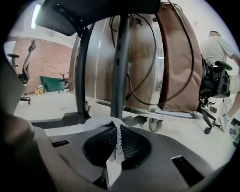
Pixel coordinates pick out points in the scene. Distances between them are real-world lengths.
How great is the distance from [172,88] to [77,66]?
47.0cm

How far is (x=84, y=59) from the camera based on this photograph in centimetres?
22.1

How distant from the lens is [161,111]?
257mm

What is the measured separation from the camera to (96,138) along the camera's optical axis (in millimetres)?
61

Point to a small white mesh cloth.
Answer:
[100,122]

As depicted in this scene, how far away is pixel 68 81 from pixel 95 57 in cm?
70.5

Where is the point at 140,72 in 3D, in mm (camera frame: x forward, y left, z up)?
(253, -96, 111)

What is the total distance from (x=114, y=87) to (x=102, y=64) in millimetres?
254

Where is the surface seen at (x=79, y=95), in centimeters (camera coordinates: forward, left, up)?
(24.7, 20.3, 0.1)

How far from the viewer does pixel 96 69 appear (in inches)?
14.29

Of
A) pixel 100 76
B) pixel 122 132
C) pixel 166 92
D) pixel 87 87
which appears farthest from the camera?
pixel 87 87

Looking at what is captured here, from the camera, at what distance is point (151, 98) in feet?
0.829

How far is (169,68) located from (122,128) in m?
0.314

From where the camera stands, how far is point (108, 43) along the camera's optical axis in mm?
286

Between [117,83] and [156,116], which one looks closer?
[117,83]

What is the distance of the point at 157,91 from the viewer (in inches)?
9.27

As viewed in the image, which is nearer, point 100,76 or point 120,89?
point 120,89

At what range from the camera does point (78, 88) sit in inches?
9.38
